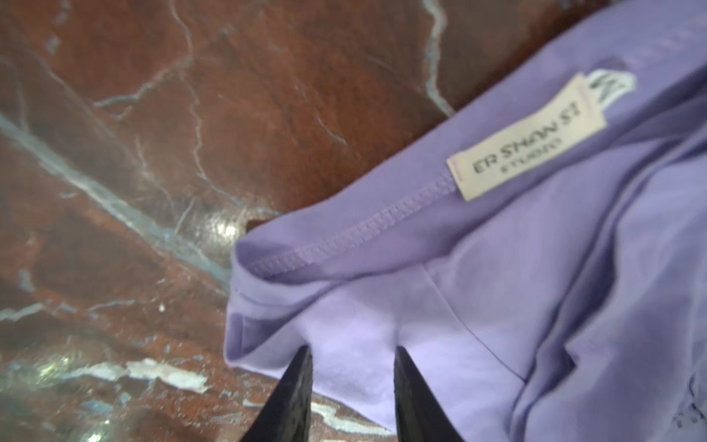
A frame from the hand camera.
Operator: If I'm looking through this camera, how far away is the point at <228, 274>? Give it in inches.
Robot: 3.5 inches
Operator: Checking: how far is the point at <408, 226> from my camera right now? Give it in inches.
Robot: 3.3 inches
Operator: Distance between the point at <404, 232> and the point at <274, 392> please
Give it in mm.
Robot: 60 millimeters
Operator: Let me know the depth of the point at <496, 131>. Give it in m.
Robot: 0.070 meters
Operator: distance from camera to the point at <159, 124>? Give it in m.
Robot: 0.066 meters
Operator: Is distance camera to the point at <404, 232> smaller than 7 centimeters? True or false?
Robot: false
